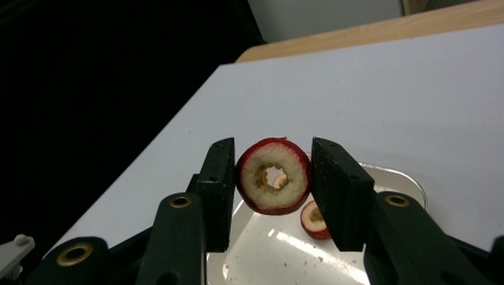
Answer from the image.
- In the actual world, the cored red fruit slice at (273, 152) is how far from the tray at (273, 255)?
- ~0.167 meters
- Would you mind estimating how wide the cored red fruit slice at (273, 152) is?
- Best guess: 0.023 meters.
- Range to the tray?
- Looks like 0.221 meters.
